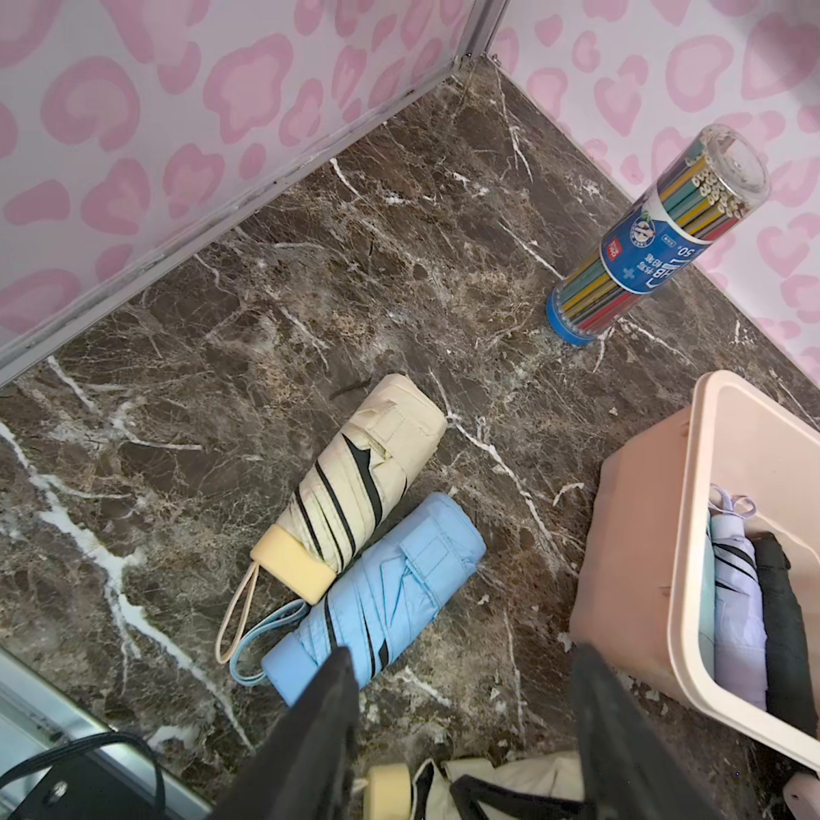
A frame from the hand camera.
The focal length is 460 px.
[request] With y measured downward from the top of the image, whose center has the lower y number, the striped cream umbrella at column 365, row 469 or the light blue umbrella at column 385, row 596?
(A) the striped cream umbrella (B) the light blue umbrella
[reply] A
[request] Scrolling through this picture from its lower end, which of the striped cream umbrella at column 365, row 469 or the light blue umbrella at column 385, row 596 do you come across first?
(A) the striped cream umbrella (B) the light blue umbrella
[reply] B
